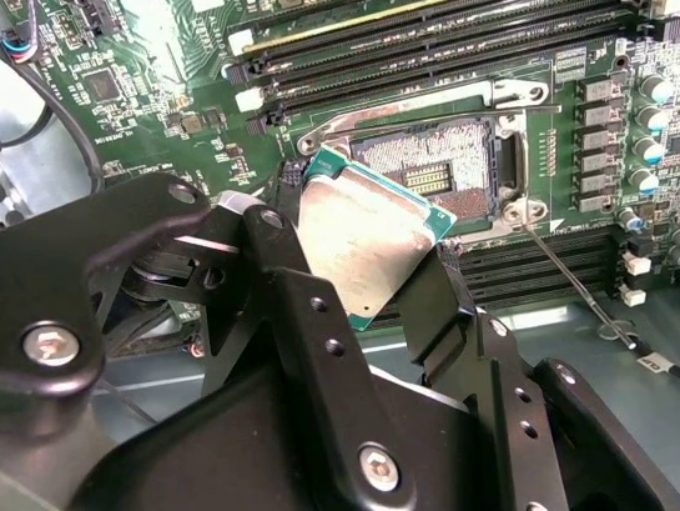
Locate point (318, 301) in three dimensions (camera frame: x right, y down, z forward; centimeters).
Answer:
(-0.4, 0.9, 9.3)

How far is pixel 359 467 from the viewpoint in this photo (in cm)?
6.3

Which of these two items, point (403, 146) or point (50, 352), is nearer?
point (50, 352)

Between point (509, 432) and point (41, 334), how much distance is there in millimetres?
74

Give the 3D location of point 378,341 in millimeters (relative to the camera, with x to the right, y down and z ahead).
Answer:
(21, 47, 274)

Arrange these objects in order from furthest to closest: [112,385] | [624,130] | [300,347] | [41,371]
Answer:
[112,385] → [624,130] → [300,347] → [41,371]

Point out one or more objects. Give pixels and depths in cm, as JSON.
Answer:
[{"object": "chip", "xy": [366, 248], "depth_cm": 15.0}, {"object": "thin metal lever", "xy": [572, 277], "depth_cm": 20.1}, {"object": "socket", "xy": [426, 166], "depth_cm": 21.4}]

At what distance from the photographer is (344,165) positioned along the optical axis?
0.467 feet

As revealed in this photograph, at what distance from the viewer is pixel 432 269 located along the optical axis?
148 millimetres

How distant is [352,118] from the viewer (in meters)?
0.202

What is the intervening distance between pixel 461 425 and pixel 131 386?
0.252m

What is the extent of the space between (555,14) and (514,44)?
0.016 m

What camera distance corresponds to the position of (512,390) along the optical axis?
0.097 m

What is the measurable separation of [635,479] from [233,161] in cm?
17.8

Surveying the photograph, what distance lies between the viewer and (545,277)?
0.254m

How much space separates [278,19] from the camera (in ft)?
0.589

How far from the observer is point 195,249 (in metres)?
0.109

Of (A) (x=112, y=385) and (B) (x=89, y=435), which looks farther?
(A) (x=112, y=385)
